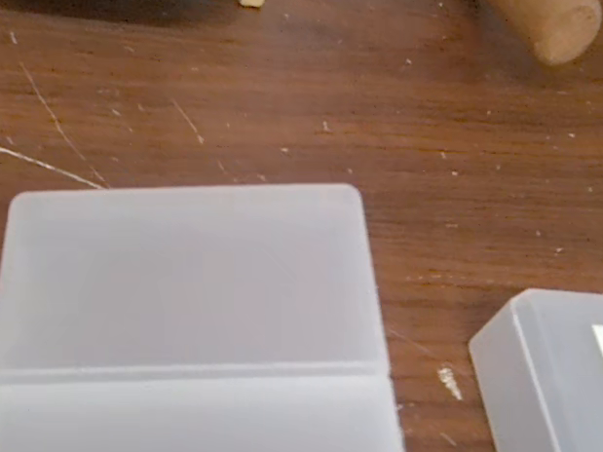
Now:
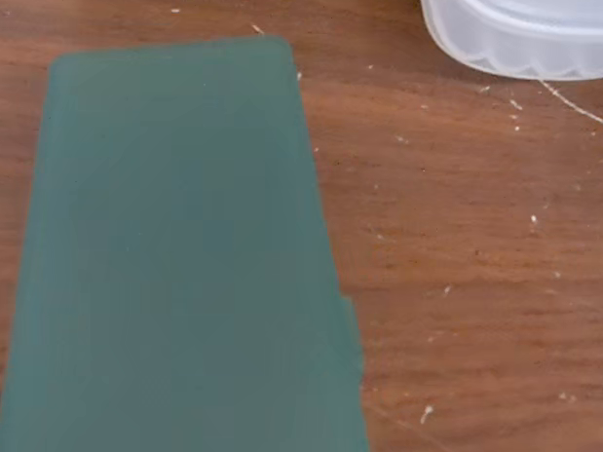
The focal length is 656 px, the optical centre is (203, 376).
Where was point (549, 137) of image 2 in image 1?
out of view
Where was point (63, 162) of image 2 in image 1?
out of view
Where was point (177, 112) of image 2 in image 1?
out of view
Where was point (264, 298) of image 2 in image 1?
out of view
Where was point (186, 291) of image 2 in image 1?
out of view
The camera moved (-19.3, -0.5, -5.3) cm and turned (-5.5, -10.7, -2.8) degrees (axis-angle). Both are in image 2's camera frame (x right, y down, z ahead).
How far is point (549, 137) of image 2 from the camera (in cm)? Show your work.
Match in image 1: out of view, so can't triangulate
Estimated depth ≈ 22.9 cm
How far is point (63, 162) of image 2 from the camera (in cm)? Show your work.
Match in image 1: out of view, so can't triangulate
Estimated depth ≈ 15.2 cm
